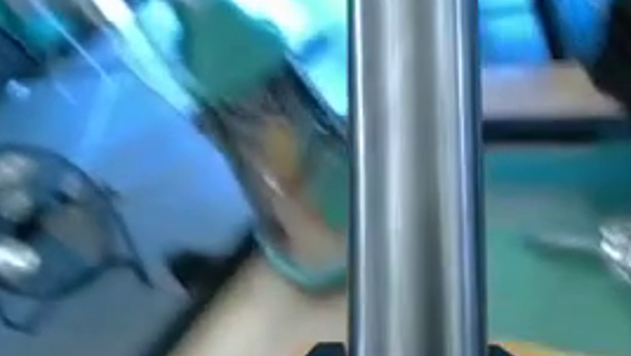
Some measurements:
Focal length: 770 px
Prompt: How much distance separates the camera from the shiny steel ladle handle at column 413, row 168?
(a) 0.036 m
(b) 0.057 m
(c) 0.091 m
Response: (c)

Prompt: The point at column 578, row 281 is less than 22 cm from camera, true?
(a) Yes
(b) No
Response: (b)

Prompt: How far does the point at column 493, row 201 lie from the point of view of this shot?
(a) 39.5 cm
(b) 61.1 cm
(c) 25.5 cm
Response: (b)

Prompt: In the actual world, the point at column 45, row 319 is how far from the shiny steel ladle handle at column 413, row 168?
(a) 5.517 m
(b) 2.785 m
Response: (b)

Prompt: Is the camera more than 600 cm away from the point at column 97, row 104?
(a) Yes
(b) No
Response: (b)

